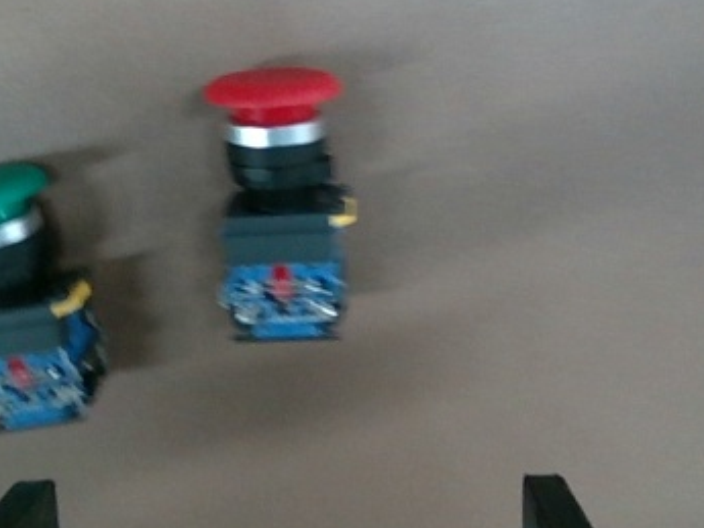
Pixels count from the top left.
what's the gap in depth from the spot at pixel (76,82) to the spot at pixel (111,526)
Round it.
0.05 meters

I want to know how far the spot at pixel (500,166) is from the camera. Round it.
0.25 meters

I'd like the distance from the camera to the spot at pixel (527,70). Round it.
0.24 meters

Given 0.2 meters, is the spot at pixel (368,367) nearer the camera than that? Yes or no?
no

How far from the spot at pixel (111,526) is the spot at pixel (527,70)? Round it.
0.22 meters

